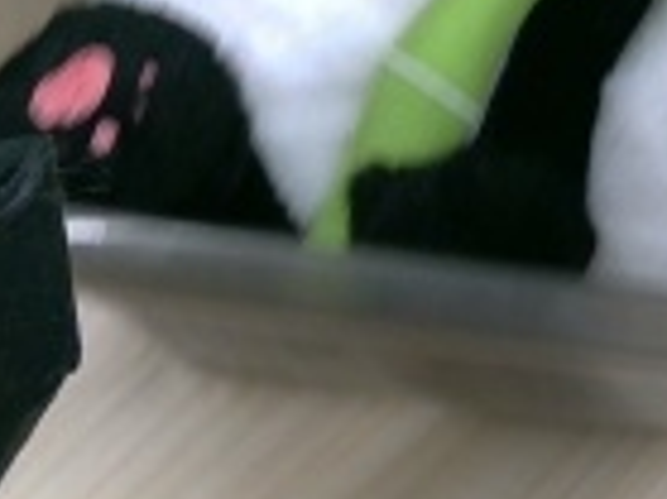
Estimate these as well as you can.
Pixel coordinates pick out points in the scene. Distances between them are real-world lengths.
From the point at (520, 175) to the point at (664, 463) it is 11.3 cm.
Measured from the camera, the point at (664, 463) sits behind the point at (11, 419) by 17.1 cm.
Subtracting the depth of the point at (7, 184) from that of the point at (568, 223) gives 10.2 cm.
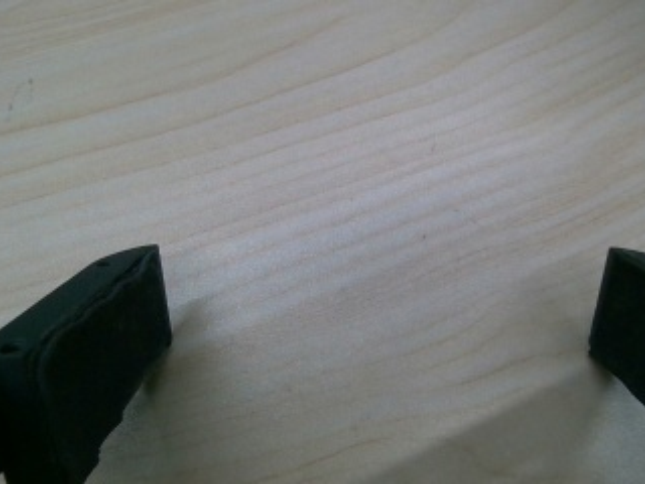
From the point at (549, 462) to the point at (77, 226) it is 12.0 cm.
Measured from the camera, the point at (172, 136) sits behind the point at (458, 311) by 2.6 cm.
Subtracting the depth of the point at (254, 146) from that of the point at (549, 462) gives -3.8 cm.
